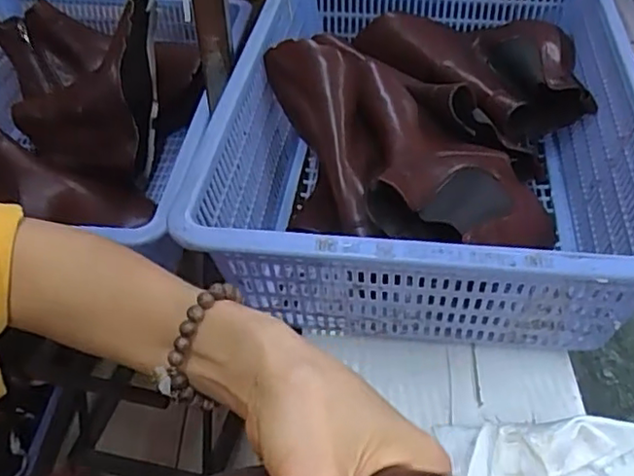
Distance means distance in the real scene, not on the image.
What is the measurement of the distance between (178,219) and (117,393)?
679mm

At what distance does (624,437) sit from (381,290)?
0.210 meters

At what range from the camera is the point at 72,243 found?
14.99 inches

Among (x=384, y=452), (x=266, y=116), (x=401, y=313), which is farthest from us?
(x=266, y=116)

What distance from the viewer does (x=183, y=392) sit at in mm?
320

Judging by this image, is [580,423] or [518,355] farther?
[518,355]

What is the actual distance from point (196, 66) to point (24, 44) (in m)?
0.232

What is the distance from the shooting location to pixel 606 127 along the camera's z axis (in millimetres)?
575

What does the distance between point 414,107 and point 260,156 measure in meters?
0.169

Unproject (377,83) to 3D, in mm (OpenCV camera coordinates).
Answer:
(61, -155, 612)

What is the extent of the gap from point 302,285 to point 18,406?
923 millimetres

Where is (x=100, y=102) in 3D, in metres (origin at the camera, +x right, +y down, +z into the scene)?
(-0.239, -0.150, 0.701)

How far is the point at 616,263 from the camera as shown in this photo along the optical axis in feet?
1.272

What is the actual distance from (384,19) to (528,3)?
17.7 cm

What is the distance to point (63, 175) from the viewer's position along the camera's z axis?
740 millimetres

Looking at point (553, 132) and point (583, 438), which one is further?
point (553, 132)

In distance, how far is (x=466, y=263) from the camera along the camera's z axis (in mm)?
398

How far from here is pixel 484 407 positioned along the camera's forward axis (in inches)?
19.53

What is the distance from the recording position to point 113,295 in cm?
35.1

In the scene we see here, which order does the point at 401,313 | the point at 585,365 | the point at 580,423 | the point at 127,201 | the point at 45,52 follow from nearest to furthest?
the point at 580,423 → the point at 401,313 → the point at 585,365 → the point at 127,201 → the point at 45,52

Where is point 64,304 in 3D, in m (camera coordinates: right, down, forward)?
(-0.143, 0.038, 0.365)

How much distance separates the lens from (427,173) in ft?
1.697

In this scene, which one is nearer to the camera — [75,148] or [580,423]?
[580,423]
